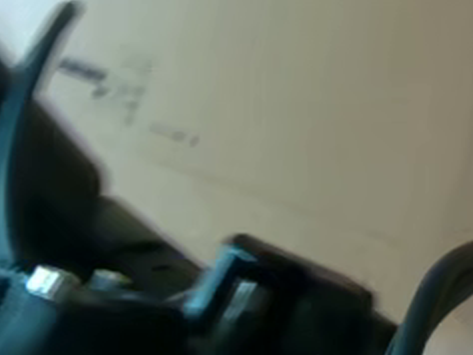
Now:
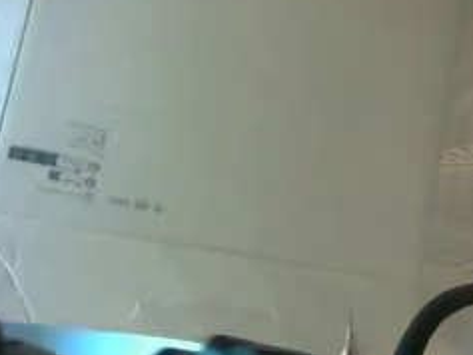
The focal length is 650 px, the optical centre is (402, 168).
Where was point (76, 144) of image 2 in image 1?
[125, 67]
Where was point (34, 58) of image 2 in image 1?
out of view
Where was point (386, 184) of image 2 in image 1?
[420, 154]
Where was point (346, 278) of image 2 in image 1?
[366, 240]
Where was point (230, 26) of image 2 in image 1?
out of view
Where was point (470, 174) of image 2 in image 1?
out of view
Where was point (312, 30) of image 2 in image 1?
out of view
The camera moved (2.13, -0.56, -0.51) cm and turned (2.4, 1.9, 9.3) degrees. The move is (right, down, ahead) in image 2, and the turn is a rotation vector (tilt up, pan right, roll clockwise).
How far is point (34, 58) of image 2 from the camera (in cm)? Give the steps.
Same point in image 1: out of view, so can't triangulate
Estimated depth ≈ 95.5 cm
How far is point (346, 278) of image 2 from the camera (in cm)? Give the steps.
Same point in image 1: (366, 240)
Lens distortion: small
With the camera's turn undone = (366, 240) rotated by (-2.4, -1.9, -9.3) degrees = (359, 274)
Parallax in x = 359 - 346 = 13 px
Pixels from centre = 359 - 402 = -43 px
Depth = (focal length × move right - pixels from centre × move ahead) / parallax = (650 × 2.13 - (-43) × (-0.51)) / 13 = (1384.5 - 21.93) / 13 = 1362.57 / 13 = 104.8 cm
